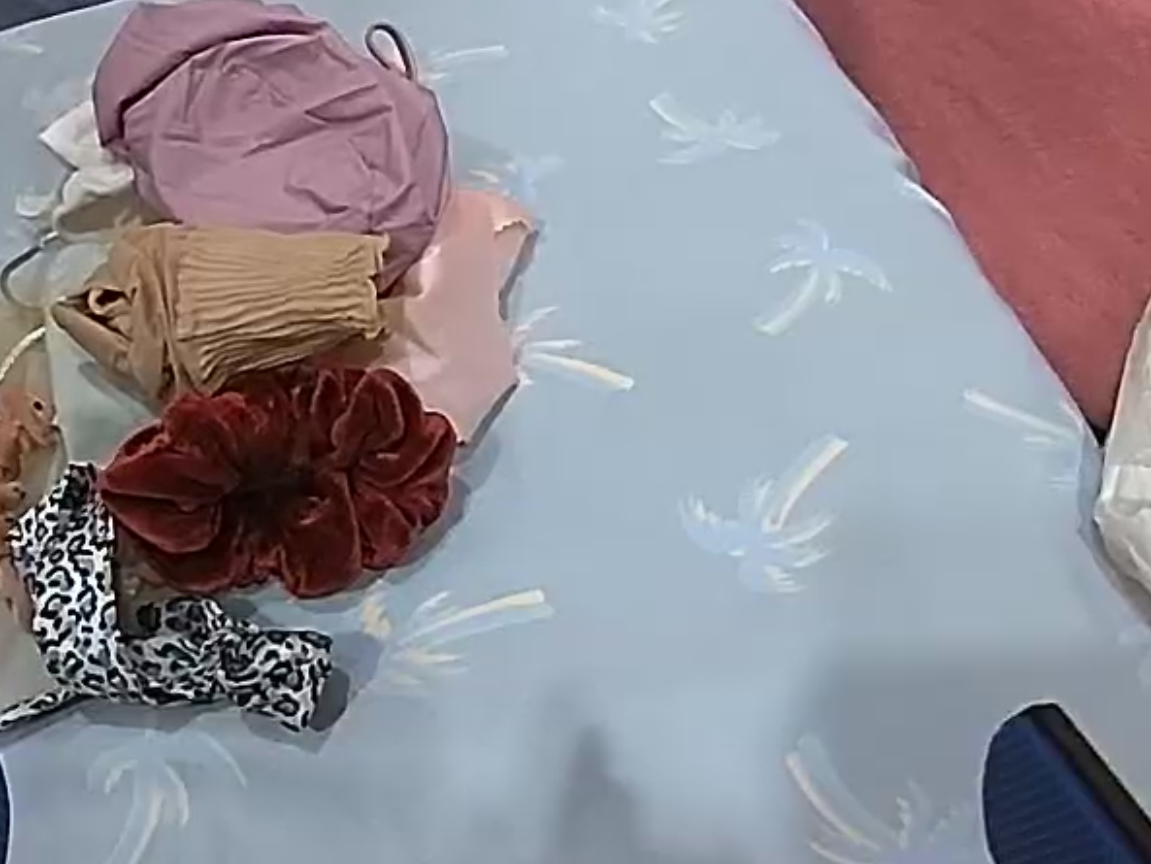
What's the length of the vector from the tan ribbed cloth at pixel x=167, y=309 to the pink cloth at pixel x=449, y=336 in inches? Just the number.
3.1
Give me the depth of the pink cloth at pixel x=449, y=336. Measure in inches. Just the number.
12.6
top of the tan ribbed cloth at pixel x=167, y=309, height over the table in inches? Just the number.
3.2
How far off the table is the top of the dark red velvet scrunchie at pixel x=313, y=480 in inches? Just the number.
2.1
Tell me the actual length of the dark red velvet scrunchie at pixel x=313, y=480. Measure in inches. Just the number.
3.4
